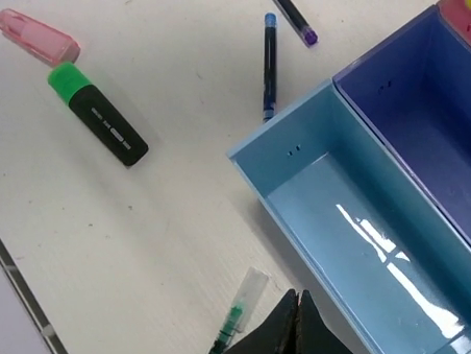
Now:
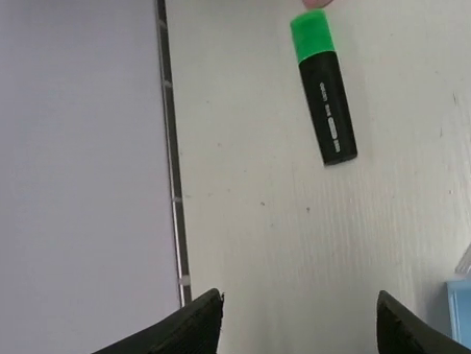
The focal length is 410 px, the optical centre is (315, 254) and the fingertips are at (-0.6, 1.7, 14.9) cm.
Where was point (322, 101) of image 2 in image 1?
[99, 121]
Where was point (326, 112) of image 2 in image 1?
[106, 126]
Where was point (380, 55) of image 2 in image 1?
[131, 74]
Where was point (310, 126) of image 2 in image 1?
[101, 147]
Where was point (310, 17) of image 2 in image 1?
[59, 70]
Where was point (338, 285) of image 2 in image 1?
[184, 249]
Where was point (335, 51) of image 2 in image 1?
[92, 84]
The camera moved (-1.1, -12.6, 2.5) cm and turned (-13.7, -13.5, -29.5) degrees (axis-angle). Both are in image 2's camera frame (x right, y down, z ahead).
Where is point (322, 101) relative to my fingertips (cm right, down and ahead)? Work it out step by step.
In image 1: (99, 121)
Lens distortion: small
With the camera's turn undone = (99, 121) rotated by (13.7, 13.5, 29.5) degrees = (308, -55)
Shift in y = -55 - 101 = -156 px
Pixels from centre = -55 - 254 = -309 px
Depth = (focal length * move down - pixels from centre * move ahead) / shift = (410 * (-12.6) - (-309) * 2.5) / (-156) = (-5166 - (-772.5)) / (-156) = -4393.5 / (-156) = 28.2 cm
Right of the camera = (x - centre x) * depth / focal length = (322 - 315) * 28.2 / 410 = 0.5 cm
Down from the camera = (y - centre y) * depth / focal length = (101 - 254) * 28.2 / 410 = -10.5 cm
From the fingertips = (right, down, depth) - fingertips = (0.5, -10.5, 28.2) - (-0.6, 1.7, 14.9) = (1.1, -12.2, 13.3) cm
If I closed now, would that point be between the fingertips? no
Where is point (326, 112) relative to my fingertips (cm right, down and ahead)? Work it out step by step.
In image 1: (106, 126)
Lens distortion: small
With the camera's turn undone = (106, 126) rotated by (13.7, 13.5, 29.5) degrees = (312, -47)
Shift in y = -47 - 112 = -159 px
Pixels from centre = -47 - 254 = -301 px
Depth = (focal length * move down - pixels from centre * move ahead) / shift = (410 * (-12.6) - (-301) * 2.5) / (-159) = (-5166 - (-752.5)) / (-159) = -4413.5 / (-159) = 27.8 cm
Right of the camera = (x - centre x) * depth / focal length = (326 - 315) * 27.8 / 410 = 0.7 cm
Down from the camera = (y - centre y) * depth / focal length = (112 - 254) * 27.8 / 410 = -9.6 cm
From the fingertips = (right, down, depth) - fingertips = (0.7, -9.6, 27.8) - (-0.6, 1.7, 14.9) = (1.3, -11.3, 12.9) cm
If I closed now, would that point be between the fingertips? no
